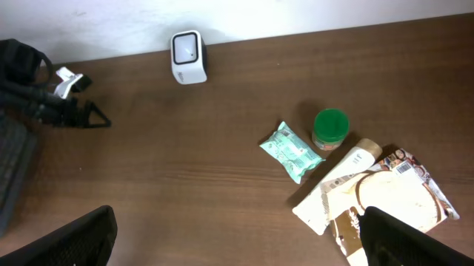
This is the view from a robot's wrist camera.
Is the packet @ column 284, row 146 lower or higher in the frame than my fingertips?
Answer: In the frame, the packet @ column 284, row 146 appears higher than the fingertips.
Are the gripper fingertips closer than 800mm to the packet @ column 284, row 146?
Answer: yes
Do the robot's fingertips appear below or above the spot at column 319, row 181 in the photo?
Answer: The robot's fingertips appear below the spot at column 319, row 181 in the photo.
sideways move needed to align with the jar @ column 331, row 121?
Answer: 18.8cm right, approximately.
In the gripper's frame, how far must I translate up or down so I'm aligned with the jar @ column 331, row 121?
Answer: Go 10.7cm down.
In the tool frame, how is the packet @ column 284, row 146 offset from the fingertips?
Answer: Go 10.5cm right, 17.6cm down and 39.4cm forward.
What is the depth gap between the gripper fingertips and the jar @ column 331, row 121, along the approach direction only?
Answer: It's 37.1cm.
